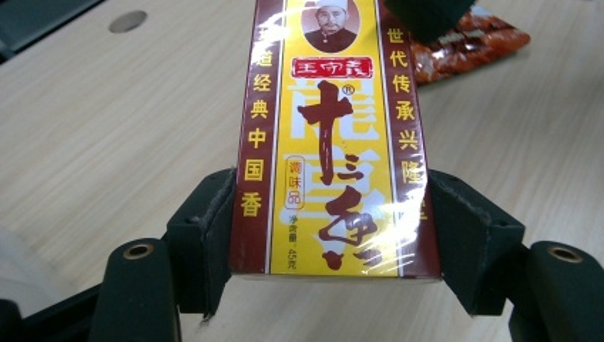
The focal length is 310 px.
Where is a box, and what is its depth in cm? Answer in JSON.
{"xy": [332, 217], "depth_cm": 7.7}
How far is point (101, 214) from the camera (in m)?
0.226
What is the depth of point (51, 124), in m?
0.293
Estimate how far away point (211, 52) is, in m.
0.318
